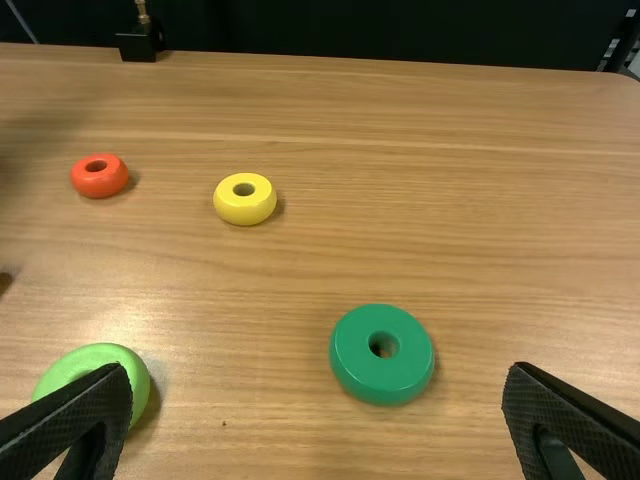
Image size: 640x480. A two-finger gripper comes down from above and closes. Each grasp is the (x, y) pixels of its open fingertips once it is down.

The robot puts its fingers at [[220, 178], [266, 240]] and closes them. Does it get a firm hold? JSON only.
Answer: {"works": true}

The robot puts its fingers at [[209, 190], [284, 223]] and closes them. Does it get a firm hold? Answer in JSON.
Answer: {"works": true}

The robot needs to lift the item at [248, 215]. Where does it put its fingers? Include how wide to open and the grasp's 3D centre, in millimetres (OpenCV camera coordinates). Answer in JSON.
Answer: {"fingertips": [[202, 209], [289, 201]], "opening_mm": 69, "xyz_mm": [-53, -29, 310]}

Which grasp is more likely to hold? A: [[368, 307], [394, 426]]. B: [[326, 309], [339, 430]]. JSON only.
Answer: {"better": "A", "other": "slips"}

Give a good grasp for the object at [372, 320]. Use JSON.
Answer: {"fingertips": [[313, 336], [448, 386]]}

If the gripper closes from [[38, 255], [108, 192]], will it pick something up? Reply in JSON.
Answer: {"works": false, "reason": "finger_hits_object"}

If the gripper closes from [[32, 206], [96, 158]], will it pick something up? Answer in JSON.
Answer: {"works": false, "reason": "slips"}

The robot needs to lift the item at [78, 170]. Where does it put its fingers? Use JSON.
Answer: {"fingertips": [[61, 194], [141, 170]]}

